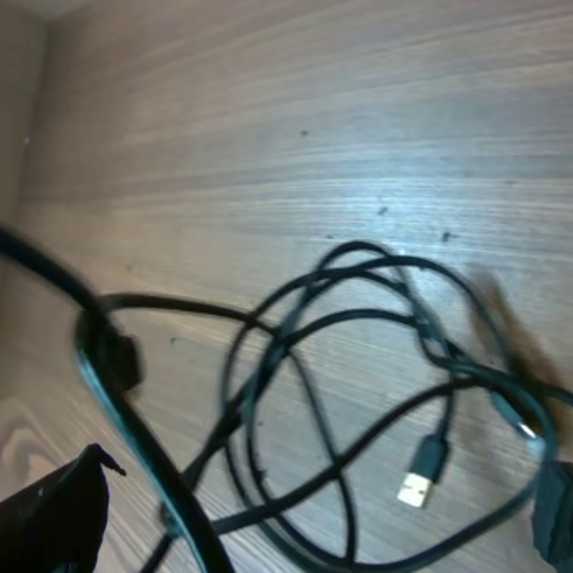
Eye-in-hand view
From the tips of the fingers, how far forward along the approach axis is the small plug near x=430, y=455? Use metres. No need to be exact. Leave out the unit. 0.17
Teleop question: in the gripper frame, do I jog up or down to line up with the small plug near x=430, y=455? down
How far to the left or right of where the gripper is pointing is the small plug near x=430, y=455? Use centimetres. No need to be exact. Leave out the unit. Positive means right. +6
